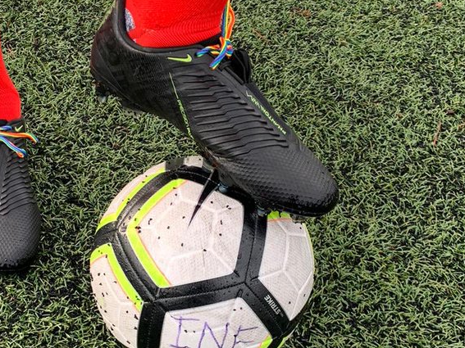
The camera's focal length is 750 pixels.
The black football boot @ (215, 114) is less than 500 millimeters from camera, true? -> No.
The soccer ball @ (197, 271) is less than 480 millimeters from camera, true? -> No.
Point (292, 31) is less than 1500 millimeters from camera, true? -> Yes.
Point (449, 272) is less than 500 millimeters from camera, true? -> No.
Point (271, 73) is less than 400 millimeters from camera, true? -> No.
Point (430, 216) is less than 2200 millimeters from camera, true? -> Yes.
